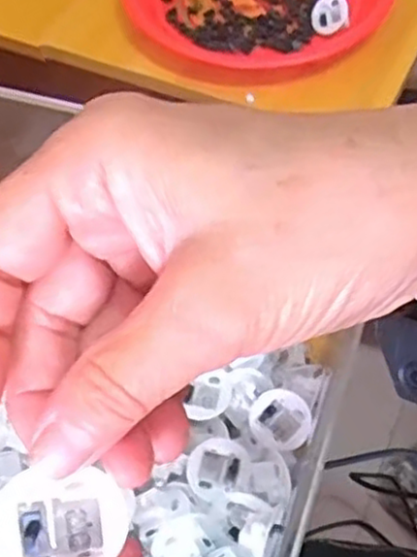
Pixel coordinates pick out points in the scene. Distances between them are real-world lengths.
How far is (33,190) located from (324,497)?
81.9 centimetres

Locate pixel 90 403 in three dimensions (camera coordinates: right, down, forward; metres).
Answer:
(-0.027, 0.029, 0.167)

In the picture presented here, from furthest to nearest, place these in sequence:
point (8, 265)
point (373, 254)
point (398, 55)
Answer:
point (398, 55) > point (8, 265) > point (373, 254)

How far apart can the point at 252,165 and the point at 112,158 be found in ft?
0.104

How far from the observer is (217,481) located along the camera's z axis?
36.5cm

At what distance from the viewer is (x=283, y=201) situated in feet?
0.489

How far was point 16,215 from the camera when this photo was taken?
17.1 centimetres

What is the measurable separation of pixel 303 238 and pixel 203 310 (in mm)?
25

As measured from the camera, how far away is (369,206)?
14.8 centimetres

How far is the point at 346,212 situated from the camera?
0.148m

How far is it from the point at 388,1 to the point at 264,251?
0.562 meters

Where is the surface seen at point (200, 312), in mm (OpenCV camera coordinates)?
(-2, 7, 150)

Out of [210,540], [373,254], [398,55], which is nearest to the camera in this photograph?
[373,254]

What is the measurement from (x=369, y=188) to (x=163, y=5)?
0.558m

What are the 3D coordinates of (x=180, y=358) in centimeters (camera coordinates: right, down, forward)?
(-0.6, 1.7, 15.6)

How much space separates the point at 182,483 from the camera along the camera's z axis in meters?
0.365

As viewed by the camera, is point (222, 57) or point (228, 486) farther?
point (222, 57)

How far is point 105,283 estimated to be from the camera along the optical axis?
0.190 m

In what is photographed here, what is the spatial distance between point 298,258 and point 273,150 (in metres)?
0.024

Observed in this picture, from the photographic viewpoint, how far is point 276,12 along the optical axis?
25.38 inches

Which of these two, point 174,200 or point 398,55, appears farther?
point 398,55

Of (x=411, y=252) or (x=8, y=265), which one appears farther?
(x=8, y=265)

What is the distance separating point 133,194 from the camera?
0.163 metres
